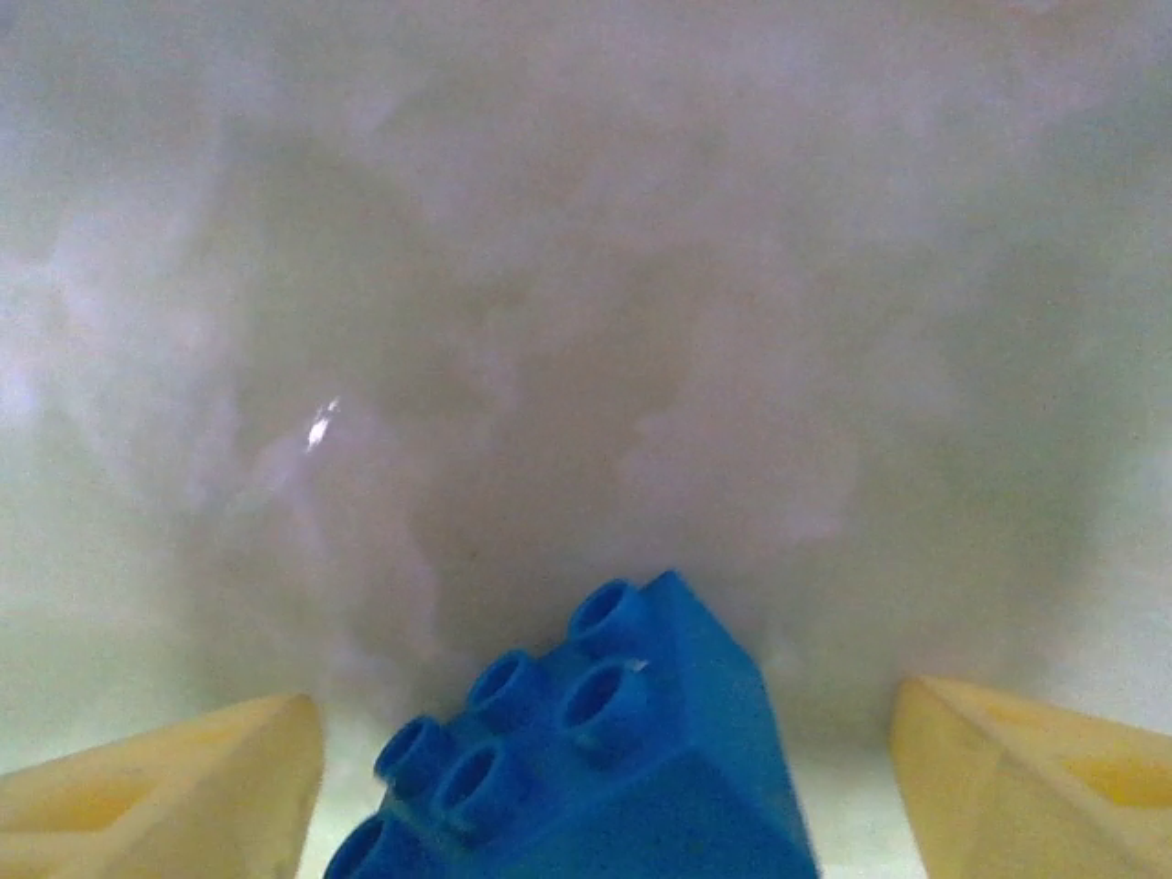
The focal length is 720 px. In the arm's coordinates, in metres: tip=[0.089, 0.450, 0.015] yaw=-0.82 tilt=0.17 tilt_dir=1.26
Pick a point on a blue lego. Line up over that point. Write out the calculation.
Blue lego: at (605, 751)
Going straight down, the gripper lands at: (606, 707)
Gap right in the picture ~ 0.002 m
Gap up in the picture ~ 0.015 m, ignoring height (the point only appears below the landing spot because of the viewpoint)
Picture right, in the arm's axes = (cos(yaw), sin(yaw)) = (cos(-0.82), sin(-0.82)) = (0.682, -0.731)
Picture up, in the arm's axes = (-sin(yaw), cos(yaw)) = (0.731, 0.682)
Move = gap right * picture right + gap up * picture up = 0.002 * (0.682, -0.731) + 0.015 * (0.731, 0.682) = (0.012, 0.009) m
New position = tip + move = (0.089, 0.450) + (0.012, 0.009) = (0.101, 0.459) m
Distance to move = sqrt(0.012**2 + 0.009**2) = 0.015 m
Lined up before moving (within 0.02 m)? 0.015 < 0.02, so yes
